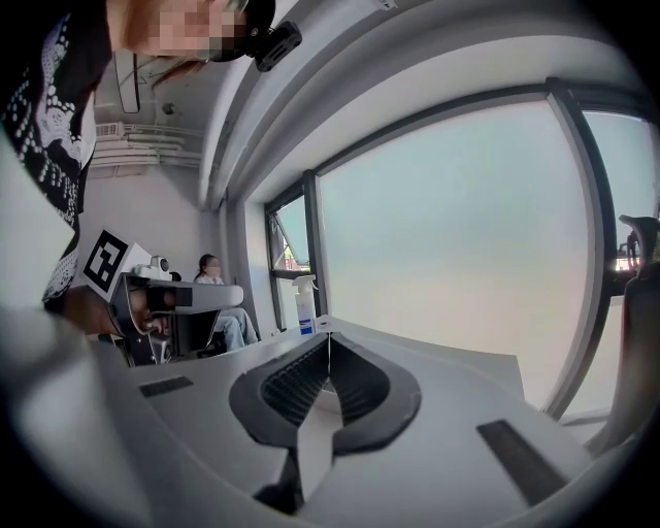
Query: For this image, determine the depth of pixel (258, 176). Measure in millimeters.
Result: About 1227 mm.
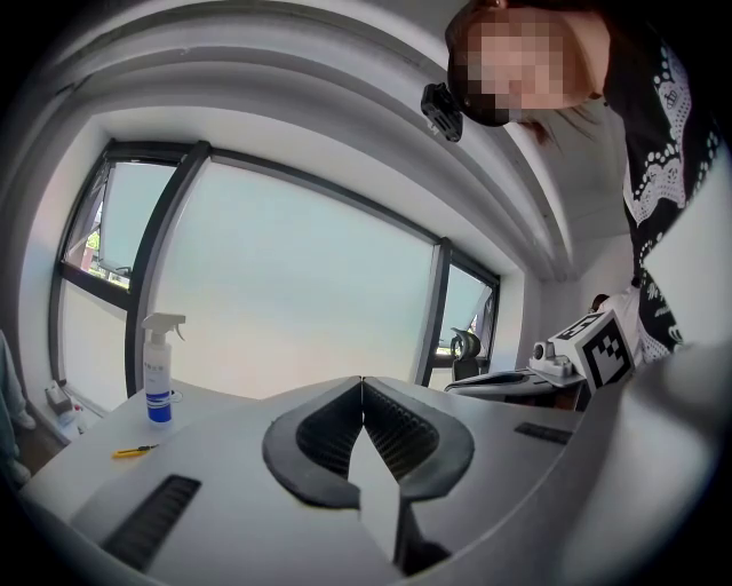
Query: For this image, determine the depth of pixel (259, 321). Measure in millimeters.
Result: About 728 mm.
